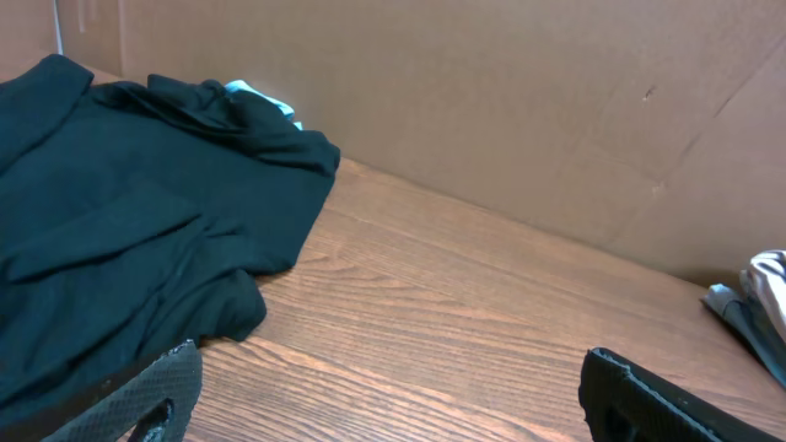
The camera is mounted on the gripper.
the dark cloth at 167,182 lateral side vs the fingertips - left
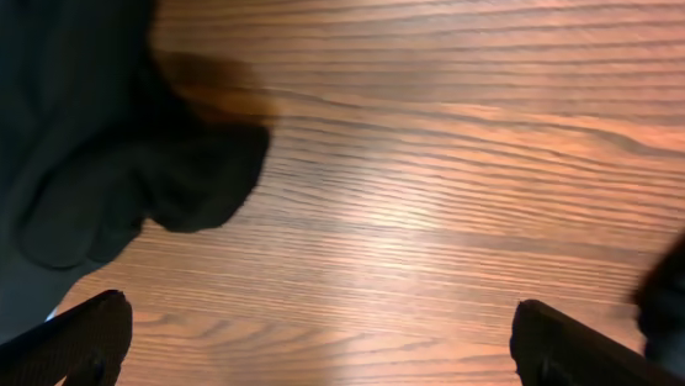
the dark cloth at 74,153 lateral side vs the fingertips - left
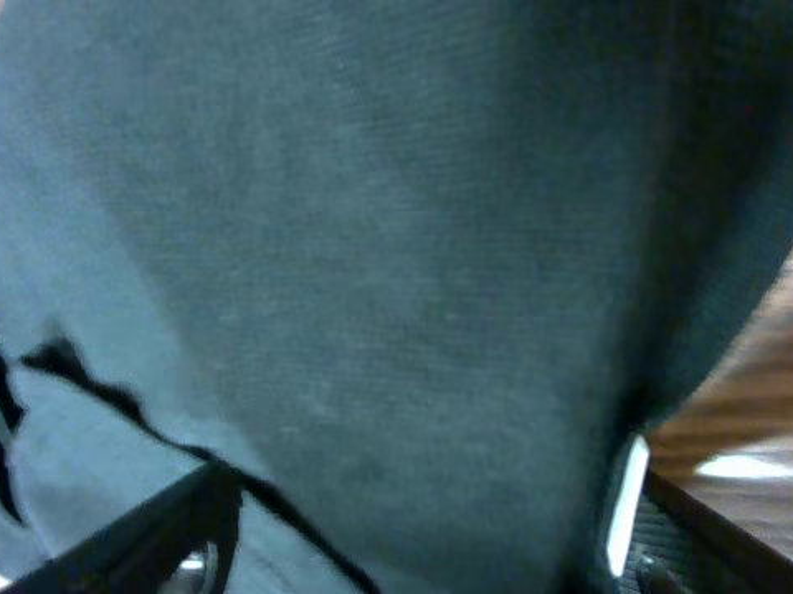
the white tag lateral side vs the fingertips - right
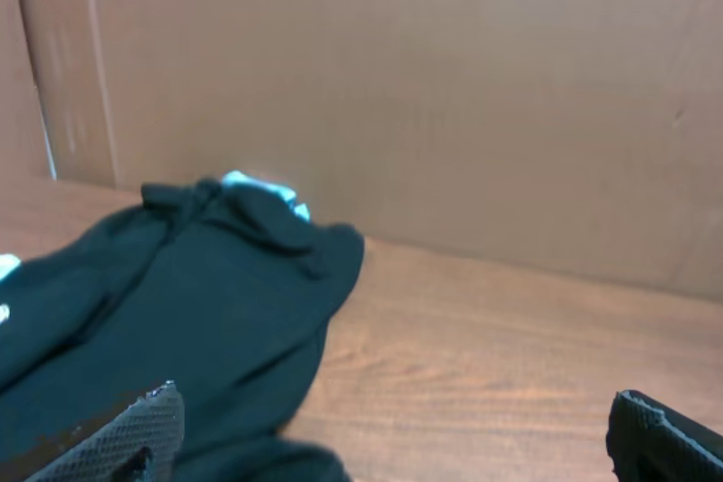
the dark cloth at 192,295 lateral side vs the fingertips - left
